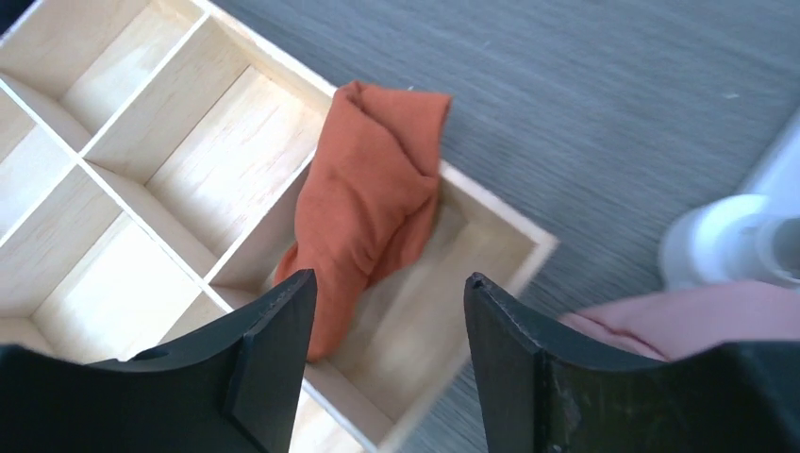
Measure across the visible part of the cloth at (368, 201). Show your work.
True size ≈ 12.7 cm
Edges: (322, 357), (402, 91)
Size in the image = sqrt((402 - 322)^2 + (357 - 91)^2) = 278 px
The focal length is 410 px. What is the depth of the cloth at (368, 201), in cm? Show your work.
Depth = focal length * true size / size in the image = 410 * 12.7 / 278 = 18.7 cm
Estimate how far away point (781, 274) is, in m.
0.153
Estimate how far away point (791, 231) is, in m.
0.150
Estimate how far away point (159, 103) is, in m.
0.232
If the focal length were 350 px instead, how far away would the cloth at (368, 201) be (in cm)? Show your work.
Depth = focal length * true size / size in the image = 350 * 12.7 / 278 = 16.0 cm
